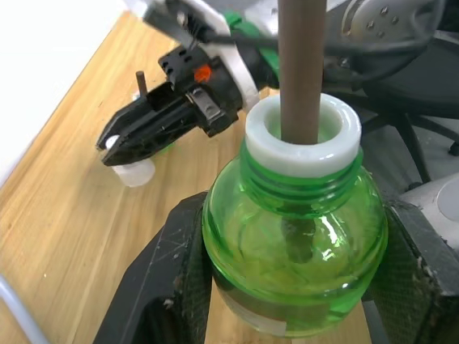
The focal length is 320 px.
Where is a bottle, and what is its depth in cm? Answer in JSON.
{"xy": [294, 221], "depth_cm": 6.4}
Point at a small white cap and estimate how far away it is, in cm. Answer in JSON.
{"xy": [317, 160], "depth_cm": 5.7}
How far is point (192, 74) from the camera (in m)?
0.202
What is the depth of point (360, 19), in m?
0.206
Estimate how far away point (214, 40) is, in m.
0.190
